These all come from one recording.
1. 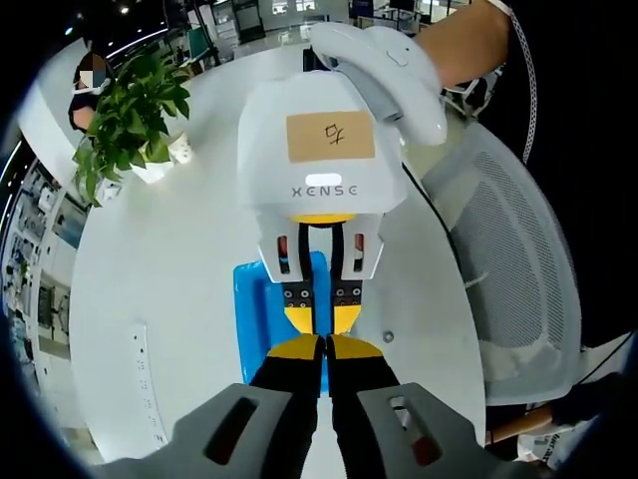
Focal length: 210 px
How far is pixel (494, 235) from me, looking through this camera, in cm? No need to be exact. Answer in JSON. {"estimate_cm": 25}
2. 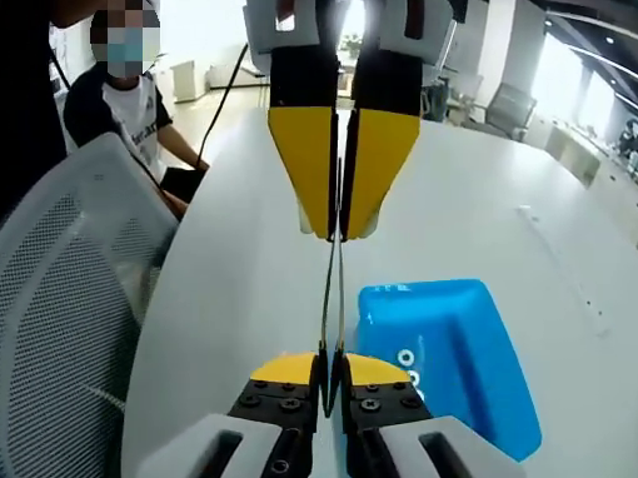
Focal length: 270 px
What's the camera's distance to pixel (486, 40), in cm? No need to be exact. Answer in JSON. {"estimate_cm": 234}
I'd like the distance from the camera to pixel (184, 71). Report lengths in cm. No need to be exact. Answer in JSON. {"estimate_cm": 286}
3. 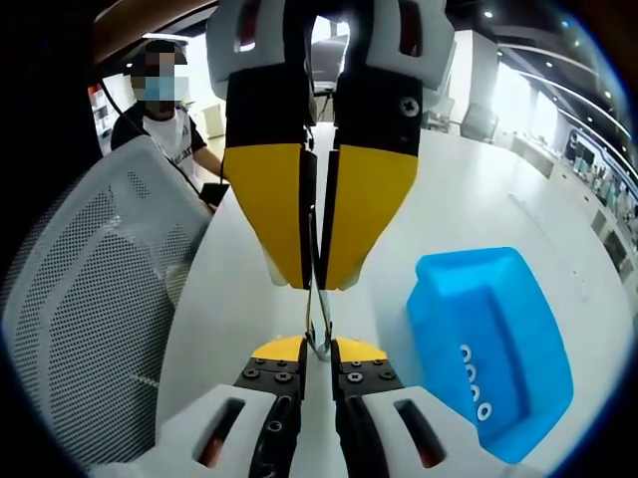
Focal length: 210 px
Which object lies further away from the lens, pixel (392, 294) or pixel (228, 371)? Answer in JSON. {"estimate": "pixel (392, 294)"}
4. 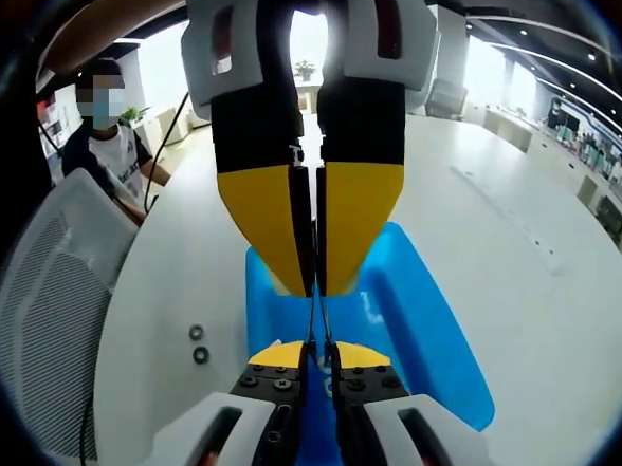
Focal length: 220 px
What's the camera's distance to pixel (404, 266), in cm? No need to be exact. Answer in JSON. {"estimate_cm": 16}
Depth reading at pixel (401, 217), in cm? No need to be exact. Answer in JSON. {"estimate_cm": 26}
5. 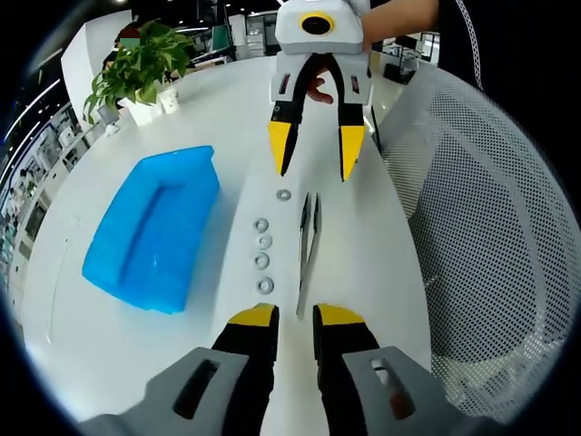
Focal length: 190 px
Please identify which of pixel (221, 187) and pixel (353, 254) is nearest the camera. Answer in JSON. {"estimate": "pixel (353, 254)"}
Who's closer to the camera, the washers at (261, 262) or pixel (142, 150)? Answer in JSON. {"estimate": "washers at (261, 262)"}
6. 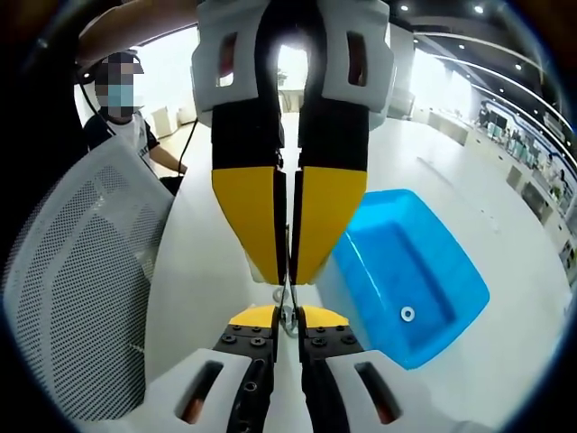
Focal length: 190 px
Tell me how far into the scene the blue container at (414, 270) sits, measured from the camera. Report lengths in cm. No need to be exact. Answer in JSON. {"estimate_cm": 18}
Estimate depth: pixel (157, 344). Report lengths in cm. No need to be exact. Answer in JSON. {"estimate_cm": 12}
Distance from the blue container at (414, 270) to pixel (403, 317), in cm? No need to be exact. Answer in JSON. {"estimate_cm": 6}
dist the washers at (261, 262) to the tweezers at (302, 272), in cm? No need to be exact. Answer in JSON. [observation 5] {"estimate_cm": 4}
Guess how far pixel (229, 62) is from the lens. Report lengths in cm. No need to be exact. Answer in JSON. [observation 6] {"estimate_cm": 5}
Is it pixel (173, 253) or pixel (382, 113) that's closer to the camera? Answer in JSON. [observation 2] {"estimate": "pixel (382, 113)"}
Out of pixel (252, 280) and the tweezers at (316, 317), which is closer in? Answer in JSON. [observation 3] {"estimate": "tweezers at (316, 317)"}
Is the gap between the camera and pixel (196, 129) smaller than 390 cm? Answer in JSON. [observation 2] {"estimate": true}
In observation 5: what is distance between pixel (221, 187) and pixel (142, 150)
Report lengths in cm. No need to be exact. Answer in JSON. {"estimate_cm": 29}
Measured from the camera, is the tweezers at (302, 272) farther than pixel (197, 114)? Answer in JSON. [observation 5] {"estimate": false}
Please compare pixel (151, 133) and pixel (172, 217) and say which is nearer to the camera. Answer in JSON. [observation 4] {"estimate": "pixel (172, 217)"}
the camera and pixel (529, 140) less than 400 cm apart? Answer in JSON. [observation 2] {"estimate": true}
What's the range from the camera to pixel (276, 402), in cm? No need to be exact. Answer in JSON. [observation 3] {"estimate_cm": 5}
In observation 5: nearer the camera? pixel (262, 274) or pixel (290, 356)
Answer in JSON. {"estimate": "pixel (290, 356)"}
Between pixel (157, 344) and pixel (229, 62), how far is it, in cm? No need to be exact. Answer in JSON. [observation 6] {"estimate_cm": 21}
